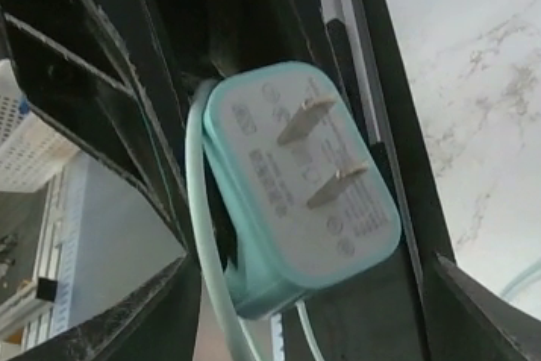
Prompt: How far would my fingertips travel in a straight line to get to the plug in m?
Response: ~0.05 m

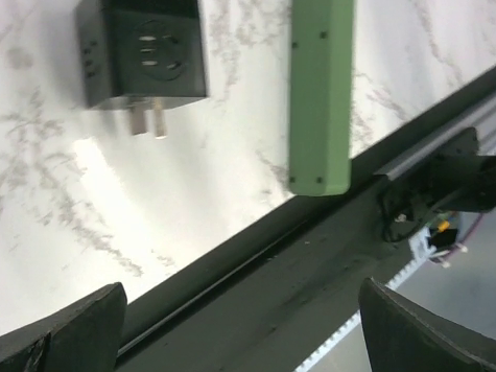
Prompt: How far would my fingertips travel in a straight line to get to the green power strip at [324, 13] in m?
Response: ~0.26 m

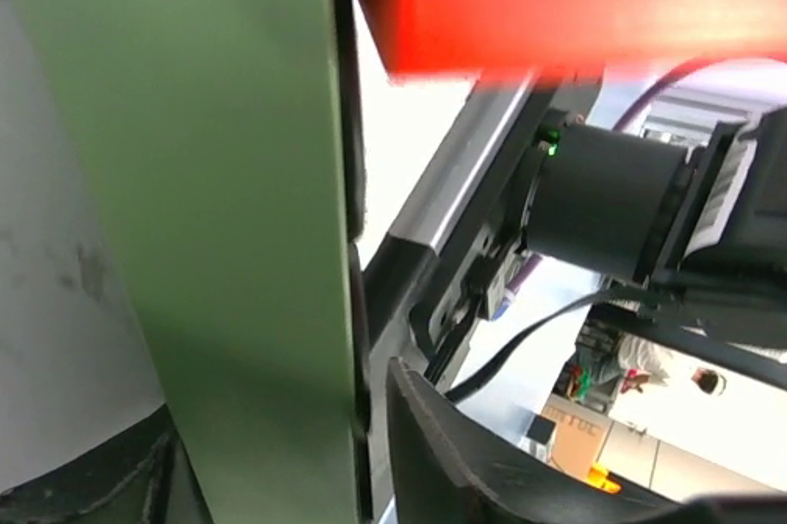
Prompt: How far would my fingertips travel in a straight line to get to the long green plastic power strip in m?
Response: ~0.10 m

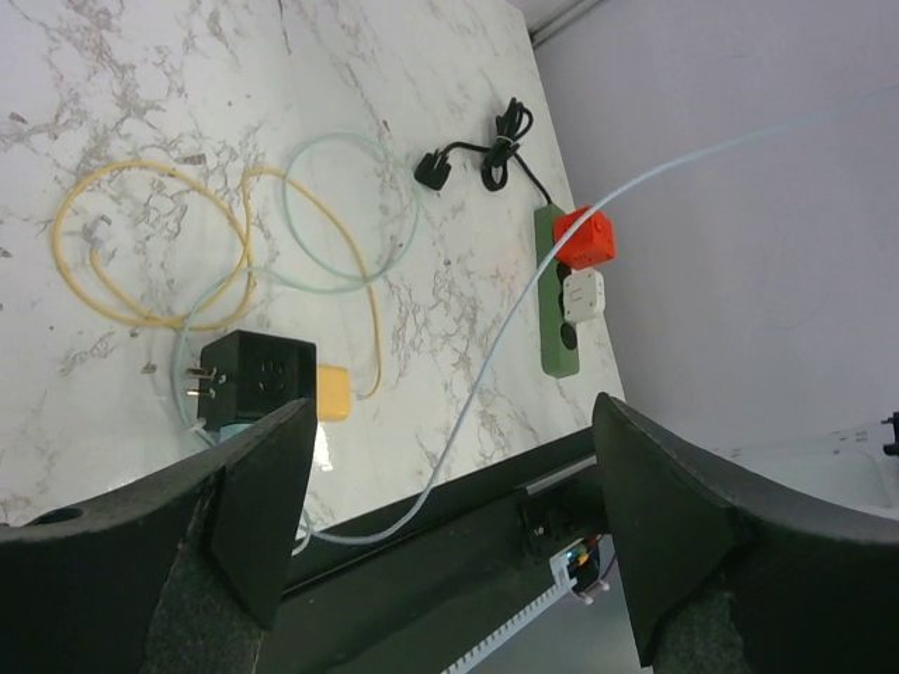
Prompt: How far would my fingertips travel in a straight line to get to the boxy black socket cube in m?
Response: ~0.24 m

